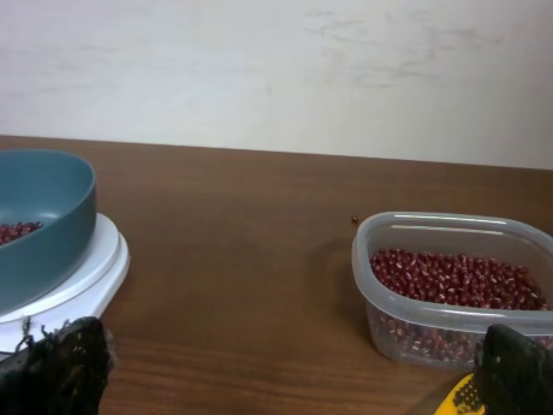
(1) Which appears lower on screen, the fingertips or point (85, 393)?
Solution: Point (85, 393)
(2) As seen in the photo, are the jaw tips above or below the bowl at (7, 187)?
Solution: Below
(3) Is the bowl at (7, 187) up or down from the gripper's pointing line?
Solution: Down
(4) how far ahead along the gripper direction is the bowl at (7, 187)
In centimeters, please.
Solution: 25.0 centimeters
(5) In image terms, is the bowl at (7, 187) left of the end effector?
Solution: Yes
